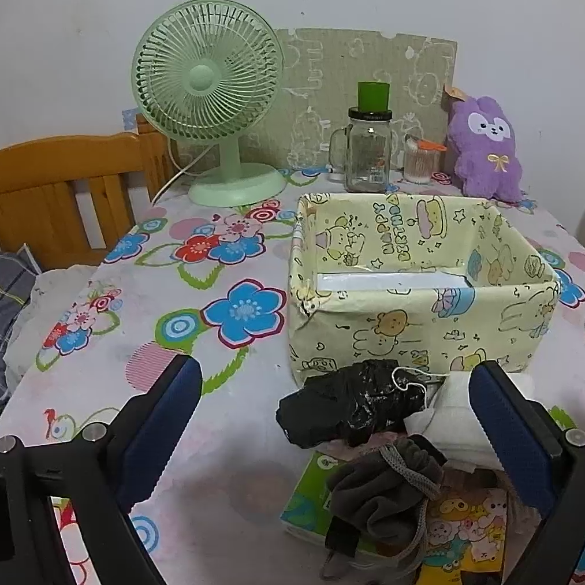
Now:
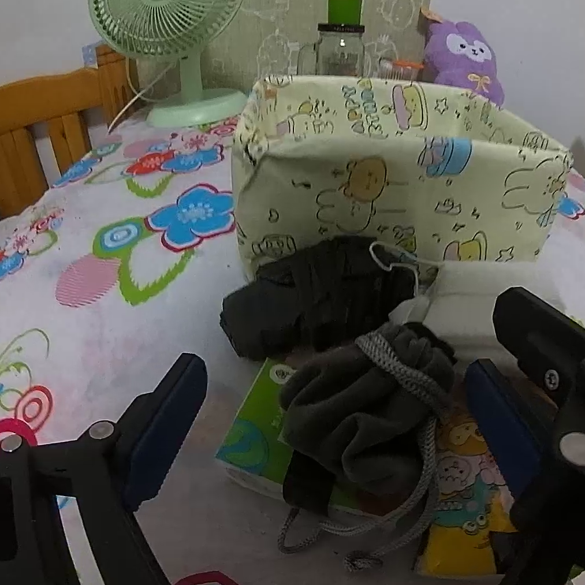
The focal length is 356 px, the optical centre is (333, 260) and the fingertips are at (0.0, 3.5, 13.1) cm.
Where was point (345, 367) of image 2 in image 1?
[371, 467]
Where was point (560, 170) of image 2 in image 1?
[551, 298]
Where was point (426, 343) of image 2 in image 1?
[425, 453]
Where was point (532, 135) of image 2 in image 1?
[531, 259]
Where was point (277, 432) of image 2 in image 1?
[323, 502]
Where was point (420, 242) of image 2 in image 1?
[431, 359]
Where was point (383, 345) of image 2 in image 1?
[397, 455]
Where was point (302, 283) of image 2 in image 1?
[342, 398]
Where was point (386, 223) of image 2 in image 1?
[405, 349]
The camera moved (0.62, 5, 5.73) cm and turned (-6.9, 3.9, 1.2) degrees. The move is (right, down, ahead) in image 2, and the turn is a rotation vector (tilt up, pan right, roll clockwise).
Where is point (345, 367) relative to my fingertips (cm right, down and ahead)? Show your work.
Match in image 1: (371, 467)
Lens distortion: too large to triangulate
Estimated depth ≈ 11.1 cm
Right of the camera ≈ 0.4 cm
Down from the camera ≈ 3.5 cm
Offset = (right, down, depth) - fingertips = (0.4, 3.5, 11.1) - (0.0, 3.5, 13.1) = (0.4, 0.0, -2.0) cm
Between the fingers? yes
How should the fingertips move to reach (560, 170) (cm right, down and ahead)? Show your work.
Match in image 1: (551, 298)
Lens distortion: too large to triangulate
Estimated depth ≈ 17.5 cm
Right of the camera ≈ 13.4 cm
Down from the camera ≈ -5.3 cm
Offset = (right, down, depth) - fingertips = (13.4, -5.3, 17.5) - (0.0, 3.5, 13.1) = (13.4, -8.8, 4.4) cm
Between the fingers? no
